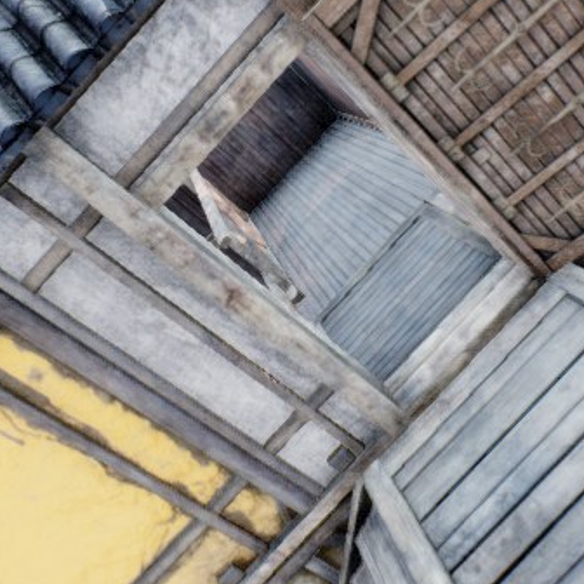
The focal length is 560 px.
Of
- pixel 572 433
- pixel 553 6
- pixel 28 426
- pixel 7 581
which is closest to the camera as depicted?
pixel 553 6

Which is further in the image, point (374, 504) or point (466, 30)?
point (374, 504)

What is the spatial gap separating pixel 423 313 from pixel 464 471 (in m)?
1.39

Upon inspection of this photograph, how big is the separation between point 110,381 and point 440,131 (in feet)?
7.47

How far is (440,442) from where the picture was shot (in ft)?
11.6

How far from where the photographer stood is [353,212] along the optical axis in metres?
6.12

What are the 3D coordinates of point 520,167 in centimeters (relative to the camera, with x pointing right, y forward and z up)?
(128, 309, 72)

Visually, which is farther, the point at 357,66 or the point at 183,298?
the point at 183,298

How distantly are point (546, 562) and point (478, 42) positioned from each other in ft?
7.98

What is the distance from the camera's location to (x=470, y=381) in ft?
11.7

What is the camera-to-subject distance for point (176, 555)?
3796 mm

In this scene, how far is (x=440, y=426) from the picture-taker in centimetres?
357

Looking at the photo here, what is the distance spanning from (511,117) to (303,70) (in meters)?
4.99

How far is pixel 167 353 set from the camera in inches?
128

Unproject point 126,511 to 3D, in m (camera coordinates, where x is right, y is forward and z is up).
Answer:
(-1.01, 3.60, -1.29)

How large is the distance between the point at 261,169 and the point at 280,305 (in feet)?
17.2

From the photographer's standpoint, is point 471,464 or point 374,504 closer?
point 471,464

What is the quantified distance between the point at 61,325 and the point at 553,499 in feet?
8.45

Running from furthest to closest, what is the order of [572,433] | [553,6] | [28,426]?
[28,426]
[572,433]
[553,6]

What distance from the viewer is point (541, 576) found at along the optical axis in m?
2.75

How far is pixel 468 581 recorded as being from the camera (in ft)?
9.76

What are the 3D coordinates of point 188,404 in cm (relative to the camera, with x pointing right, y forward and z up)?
(-61, 337, -62)

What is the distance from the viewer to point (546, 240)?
3386 mm
